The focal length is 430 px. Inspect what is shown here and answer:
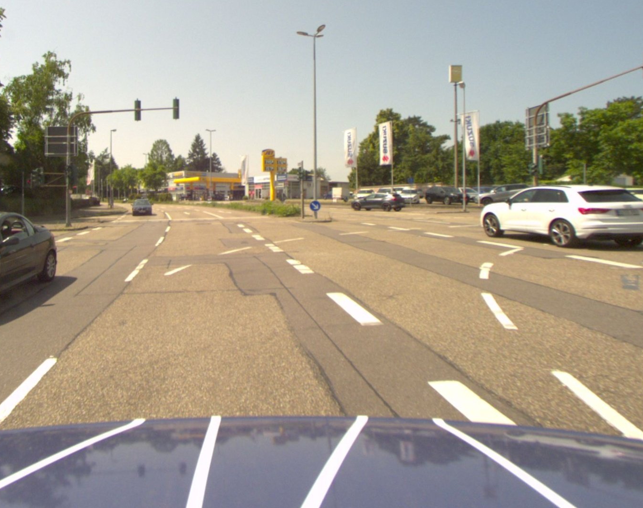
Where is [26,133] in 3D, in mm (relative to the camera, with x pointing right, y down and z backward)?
(-26882, -10697, -33454)

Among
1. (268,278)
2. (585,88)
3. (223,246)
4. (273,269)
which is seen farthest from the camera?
(585,88)

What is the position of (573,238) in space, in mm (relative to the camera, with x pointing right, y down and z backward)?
(5767, -475, -12301)

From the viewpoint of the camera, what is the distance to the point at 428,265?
33.5 ft

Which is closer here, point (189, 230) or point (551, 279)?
point (551, 279)

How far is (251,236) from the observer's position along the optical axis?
16.8 meters

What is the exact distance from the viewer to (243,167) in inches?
2846

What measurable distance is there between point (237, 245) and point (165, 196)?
66.6 metres

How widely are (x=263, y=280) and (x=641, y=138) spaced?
3839 centimetres

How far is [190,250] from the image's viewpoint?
495 inches

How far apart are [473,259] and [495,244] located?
3.32 m

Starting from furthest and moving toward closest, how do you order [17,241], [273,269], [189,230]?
[189,230]
[273,269]
[17,241]

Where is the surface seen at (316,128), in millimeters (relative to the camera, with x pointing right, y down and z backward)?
(-463, -6767, -23410)

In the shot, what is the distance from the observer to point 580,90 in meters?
24.2

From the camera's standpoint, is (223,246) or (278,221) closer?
(223,246)

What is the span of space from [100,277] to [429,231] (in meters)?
13.1

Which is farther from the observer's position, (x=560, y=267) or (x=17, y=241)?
(x=560, y=267)

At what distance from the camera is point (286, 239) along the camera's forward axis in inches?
612

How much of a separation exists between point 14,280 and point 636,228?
40.6 ft

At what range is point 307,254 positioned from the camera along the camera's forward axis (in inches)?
467

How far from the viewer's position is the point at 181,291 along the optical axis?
7.36m

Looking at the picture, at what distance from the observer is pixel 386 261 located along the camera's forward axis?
35.5 feet

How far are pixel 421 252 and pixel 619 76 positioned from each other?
1642cm
